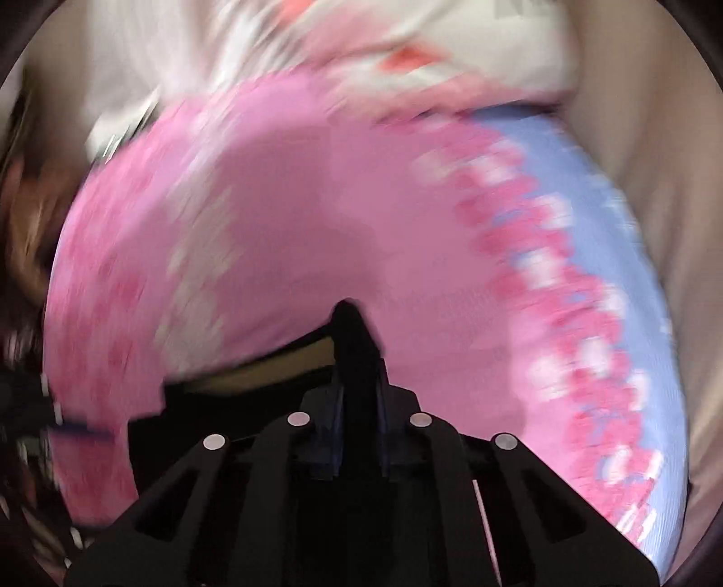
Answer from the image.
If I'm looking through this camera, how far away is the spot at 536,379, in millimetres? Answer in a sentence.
The spot at 536,379 sits about 162 mm away.

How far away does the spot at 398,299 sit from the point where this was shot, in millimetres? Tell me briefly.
177 mm from the camera.

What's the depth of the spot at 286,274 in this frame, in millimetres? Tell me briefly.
180 mm or so.

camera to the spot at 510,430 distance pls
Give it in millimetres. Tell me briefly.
151 mm, roughly.

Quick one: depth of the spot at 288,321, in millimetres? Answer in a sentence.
It's about 169 mm away.

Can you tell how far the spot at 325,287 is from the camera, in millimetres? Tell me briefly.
Around 178 mm.

